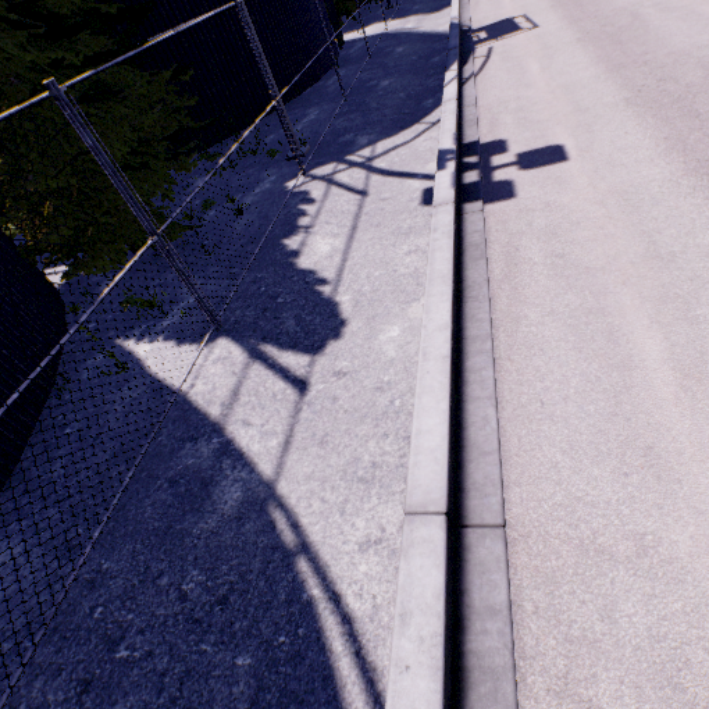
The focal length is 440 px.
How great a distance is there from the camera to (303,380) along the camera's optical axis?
221 inches

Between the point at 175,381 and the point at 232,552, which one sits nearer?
the point at 232,552

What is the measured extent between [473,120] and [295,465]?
8.44 metres

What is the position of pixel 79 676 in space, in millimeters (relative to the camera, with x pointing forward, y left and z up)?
(3429, 2154, -2540)

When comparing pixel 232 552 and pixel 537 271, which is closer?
pixel 232 552

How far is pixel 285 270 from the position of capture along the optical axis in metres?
7.44

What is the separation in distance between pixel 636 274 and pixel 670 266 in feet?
1.14

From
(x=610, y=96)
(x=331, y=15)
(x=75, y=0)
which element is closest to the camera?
(x=610, y=96)

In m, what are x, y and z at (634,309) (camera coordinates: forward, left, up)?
(4.46, -2.86, 0.45)

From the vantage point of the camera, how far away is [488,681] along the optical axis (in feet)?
8.40

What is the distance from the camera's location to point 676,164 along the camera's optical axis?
20.1ft

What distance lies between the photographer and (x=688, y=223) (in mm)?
5155

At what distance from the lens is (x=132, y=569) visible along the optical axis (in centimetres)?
401

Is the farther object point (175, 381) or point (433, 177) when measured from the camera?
point (433, 177)

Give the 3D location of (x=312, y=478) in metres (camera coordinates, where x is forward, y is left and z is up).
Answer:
(4.46, 0.42, -1.28)

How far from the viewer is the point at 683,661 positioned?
2.39 meters

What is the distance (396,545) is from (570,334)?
8.96ft

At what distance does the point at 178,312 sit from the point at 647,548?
6885 mm

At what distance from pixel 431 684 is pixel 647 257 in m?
4.83

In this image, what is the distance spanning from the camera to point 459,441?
389 centimetres

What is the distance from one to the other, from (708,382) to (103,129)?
981 centimetres

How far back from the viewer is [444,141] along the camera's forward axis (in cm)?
866

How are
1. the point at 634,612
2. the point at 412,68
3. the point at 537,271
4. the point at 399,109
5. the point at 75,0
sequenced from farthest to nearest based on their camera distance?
the point at 412,68
the point at 399,109
the point at 75,0
the point at 537,271
the point at 634,612
